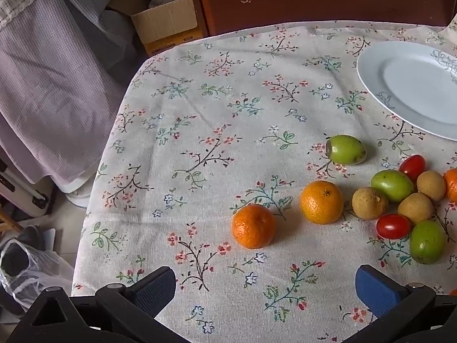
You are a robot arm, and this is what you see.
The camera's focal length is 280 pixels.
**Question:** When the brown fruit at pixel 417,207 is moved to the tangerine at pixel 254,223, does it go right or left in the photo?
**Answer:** Left.

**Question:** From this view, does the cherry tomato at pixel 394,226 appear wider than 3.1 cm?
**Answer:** No.

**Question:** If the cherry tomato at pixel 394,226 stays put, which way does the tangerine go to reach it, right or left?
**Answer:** Right.

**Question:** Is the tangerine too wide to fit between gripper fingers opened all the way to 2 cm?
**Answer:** Yes.

